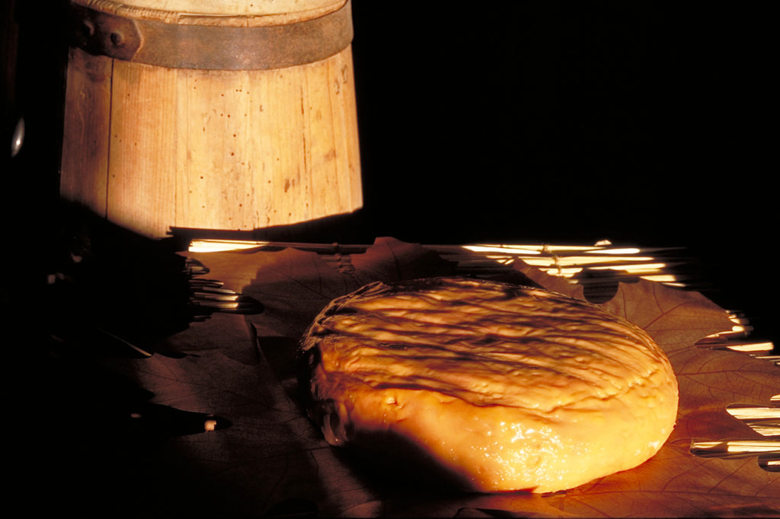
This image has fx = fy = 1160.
Compute the real length of the wrinkled cheese crust. Roughly is fine. Reply in plain English. -> 11 cm end to end.
